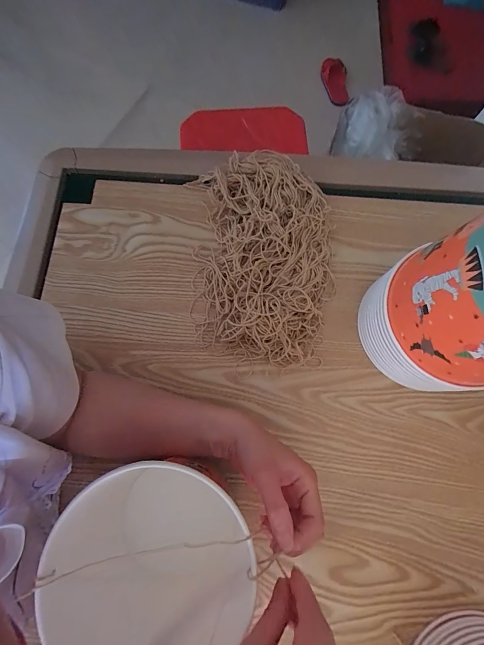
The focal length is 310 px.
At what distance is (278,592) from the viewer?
0.777 feet

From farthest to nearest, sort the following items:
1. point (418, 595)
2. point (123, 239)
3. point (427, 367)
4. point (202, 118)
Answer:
1. point (202, 118)
2. point (123, 239)
3. point (418, 595)
4. point (427, 367)

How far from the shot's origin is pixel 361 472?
14.64 inches

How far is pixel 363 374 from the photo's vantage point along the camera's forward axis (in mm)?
399

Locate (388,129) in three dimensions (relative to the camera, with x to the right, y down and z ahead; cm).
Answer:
(34.5, -45.6, 73.1)

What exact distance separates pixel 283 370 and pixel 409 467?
18.7 centimetres

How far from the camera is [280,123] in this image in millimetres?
780

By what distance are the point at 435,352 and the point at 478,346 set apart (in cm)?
4.3

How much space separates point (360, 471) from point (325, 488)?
4.7 cm

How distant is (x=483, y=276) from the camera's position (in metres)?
0.217

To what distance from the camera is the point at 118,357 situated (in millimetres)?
408

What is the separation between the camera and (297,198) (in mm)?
398

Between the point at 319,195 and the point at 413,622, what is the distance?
50.9 cm

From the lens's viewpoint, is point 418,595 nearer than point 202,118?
Yes

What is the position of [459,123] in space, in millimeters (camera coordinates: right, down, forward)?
(539, -492, 767)

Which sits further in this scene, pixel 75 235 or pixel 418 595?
pixel 75 235

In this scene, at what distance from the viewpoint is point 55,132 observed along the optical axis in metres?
0.618

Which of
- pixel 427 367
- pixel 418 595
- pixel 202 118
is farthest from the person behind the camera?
pixel 202 118

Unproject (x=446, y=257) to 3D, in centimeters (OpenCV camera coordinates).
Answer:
(17.0, -5.4, 25.8)

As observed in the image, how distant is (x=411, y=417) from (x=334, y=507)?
145 millimetres

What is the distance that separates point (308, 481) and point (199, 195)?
0.399m

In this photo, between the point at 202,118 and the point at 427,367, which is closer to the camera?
the point at 427,367

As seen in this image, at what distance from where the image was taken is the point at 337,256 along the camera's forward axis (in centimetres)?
42.9
